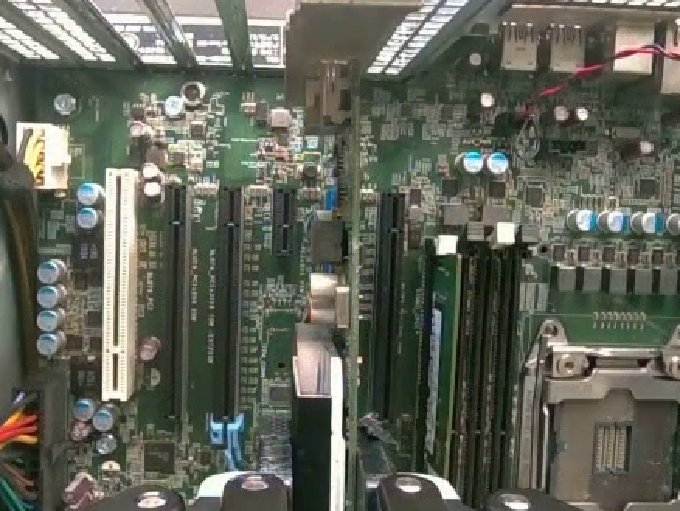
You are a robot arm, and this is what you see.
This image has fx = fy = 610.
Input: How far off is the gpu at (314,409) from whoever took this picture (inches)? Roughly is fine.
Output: 5
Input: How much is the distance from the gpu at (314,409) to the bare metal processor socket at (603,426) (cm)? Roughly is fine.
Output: 18
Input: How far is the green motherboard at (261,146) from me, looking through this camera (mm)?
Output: 234
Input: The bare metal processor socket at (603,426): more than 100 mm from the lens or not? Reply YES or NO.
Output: YES
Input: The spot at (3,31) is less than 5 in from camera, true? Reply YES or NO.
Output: NO
